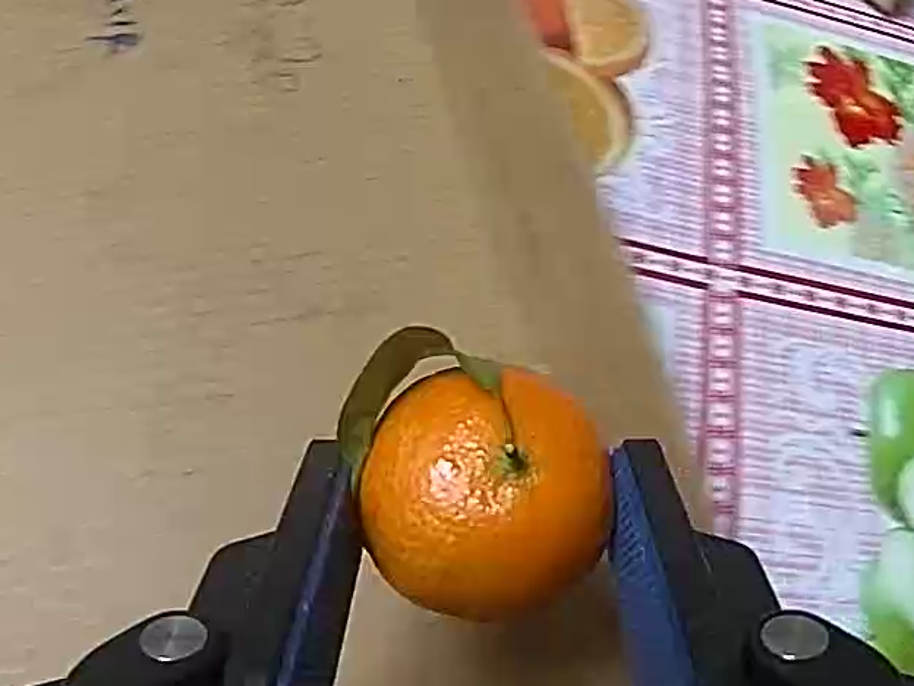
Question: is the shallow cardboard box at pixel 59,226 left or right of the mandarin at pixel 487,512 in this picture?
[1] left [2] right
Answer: [1] left

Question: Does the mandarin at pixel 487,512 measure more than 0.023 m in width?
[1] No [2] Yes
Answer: [2] Yes

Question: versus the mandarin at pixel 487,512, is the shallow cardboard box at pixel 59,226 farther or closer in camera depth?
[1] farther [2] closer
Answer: [1] farther

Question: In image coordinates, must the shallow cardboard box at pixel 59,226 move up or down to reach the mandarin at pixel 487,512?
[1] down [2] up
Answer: [1] down

